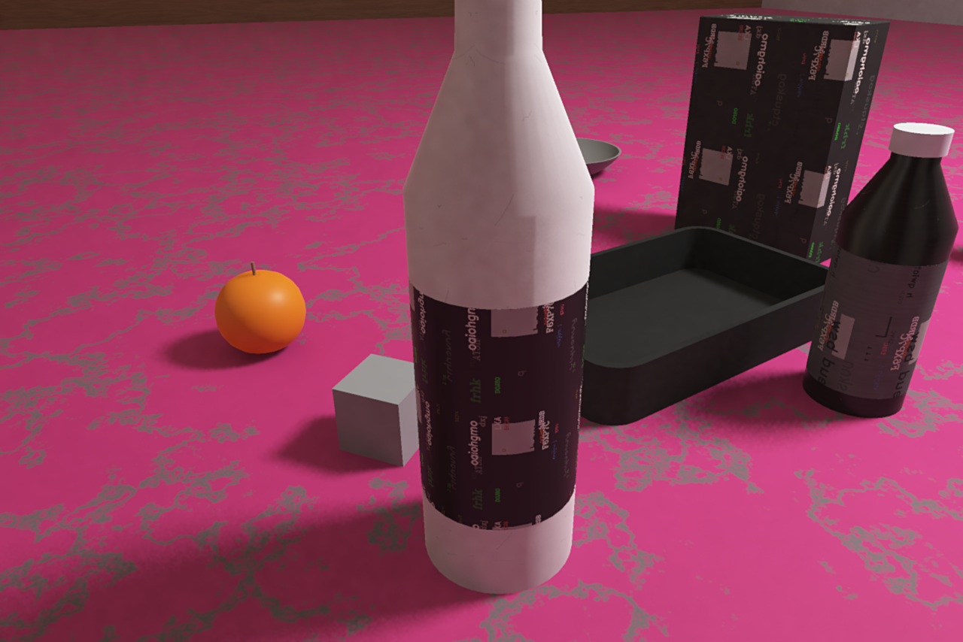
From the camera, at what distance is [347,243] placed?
74.6 centimetres

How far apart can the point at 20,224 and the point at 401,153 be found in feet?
1.707

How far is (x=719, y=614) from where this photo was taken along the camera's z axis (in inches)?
12.51

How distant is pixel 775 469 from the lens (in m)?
0.408

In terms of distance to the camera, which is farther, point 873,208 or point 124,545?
point 873,208

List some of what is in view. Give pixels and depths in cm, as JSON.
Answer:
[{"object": "bottle", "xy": [884, 279], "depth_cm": 41.1}, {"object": "tray", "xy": [683, 305], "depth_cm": 59.5}]

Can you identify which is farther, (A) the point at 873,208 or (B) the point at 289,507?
(A) the point at 873,208

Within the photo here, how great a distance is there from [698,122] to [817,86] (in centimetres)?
12.6

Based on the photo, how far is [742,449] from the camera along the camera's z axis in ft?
1.392

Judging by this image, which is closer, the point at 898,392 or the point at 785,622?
the point at 785,622

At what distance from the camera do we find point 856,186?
2.990ft

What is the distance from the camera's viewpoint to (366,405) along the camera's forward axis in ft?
1.323

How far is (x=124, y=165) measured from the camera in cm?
105.1

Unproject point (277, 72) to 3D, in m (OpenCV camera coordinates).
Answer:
(-0.564, -0.690, 1.934)

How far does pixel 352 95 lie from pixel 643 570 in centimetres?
144.9

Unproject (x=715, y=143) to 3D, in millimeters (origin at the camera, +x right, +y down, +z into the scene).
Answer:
(235, -178, 699)

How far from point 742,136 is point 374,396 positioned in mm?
471

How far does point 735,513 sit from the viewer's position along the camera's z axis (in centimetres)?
37.5
